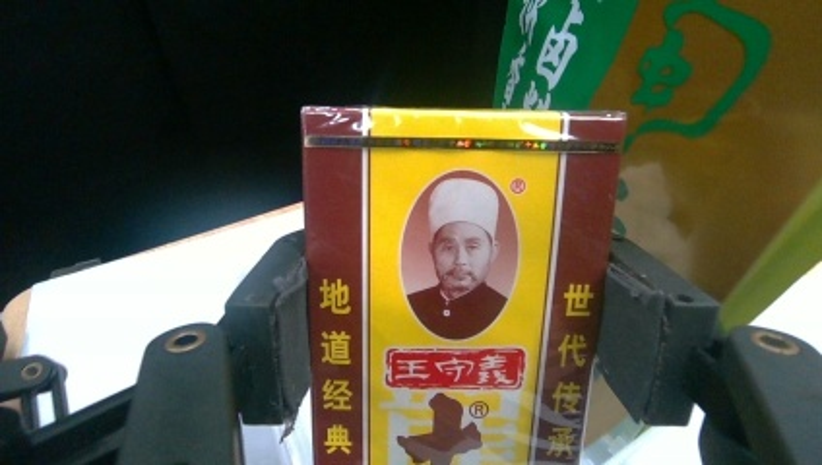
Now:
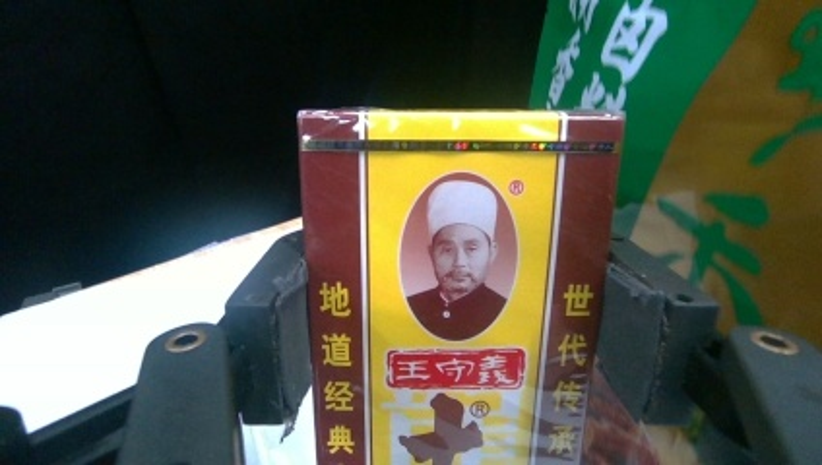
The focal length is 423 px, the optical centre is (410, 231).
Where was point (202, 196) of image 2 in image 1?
[211, 183]
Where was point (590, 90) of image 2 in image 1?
[529, 94]
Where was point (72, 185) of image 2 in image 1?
[87, 170]
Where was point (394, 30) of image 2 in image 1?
[399, 22]
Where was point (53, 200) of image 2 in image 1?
[69, 184]
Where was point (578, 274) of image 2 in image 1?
moved
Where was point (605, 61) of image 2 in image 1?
[539, 71]
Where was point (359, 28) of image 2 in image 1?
[364, 19]
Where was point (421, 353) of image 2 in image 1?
moved
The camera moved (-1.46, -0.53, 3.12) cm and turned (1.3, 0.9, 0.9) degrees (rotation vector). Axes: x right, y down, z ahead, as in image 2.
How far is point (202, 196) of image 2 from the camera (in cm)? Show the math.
Match in image 1: (211, 183)
Lens distortion: small
Corrected for the turn = (211, 183) rotated by (-1.3, -0.9, -0.9) degrees = (203, 196)
Shift in x = 203 - 202 = 1 px, too small to triangulate
Depth by eye ~ 108.2 cm
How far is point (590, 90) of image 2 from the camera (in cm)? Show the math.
Match in image 1: (529, 94)
Lens distortion: small
Corrected for the turn = (529, 94) rotated by (-1.3, -0.9, -0.9) degrees = (519, 103)
Shift in x = 519 - 590 = -71 px
Pixels from centre = 519 - 410 = 109 px
Depth = (focal length * move right - pixels from centre * move ahead) / shift = (423 * (-1.46) - 109 * 3.12) / (-71) = (-617.58 - 340.08) / (-71) = -957.66 / (-71) = 13.5 cm
